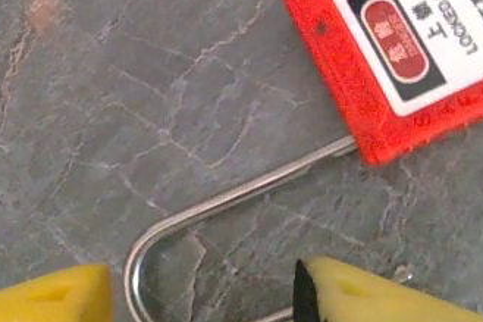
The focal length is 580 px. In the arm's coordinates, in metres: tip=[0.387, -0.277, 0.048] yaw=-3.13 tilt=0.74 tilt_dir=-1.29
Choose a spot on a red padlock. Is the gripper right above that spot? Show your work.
Red padlock: pixel (444, 25)
Going straight down, the gripper lands at: (233, 276)
Gap right in the image: about 0.045 m
Gap up in the image: about 0.045 m
Image right, in the arm's axes = (cos(yaw), sin(yaw)) = (cos(-3.13), sin(-3.13)) = (-1.000, -0.012)
Image up, in the arm's axes = (-sin(yaw), cos(yaw)) = (0.012, -1.000)
Move = gap right * image right + gap up * image up = 0.045 * (-1.000, -0.012) + 0.045 * (0.012, -1.000) = (-0.044, -0.046) m
New position = tip + move = (0.387, -0.277) + (-0.044, -0.046) = (0.343, -0.323) m
Length of the move = sqrt((-0.044)^2 + (-0.046)^2) = 0.064 m
Lined up (within 0.02 m)? 0.064 >= 0.02, so no
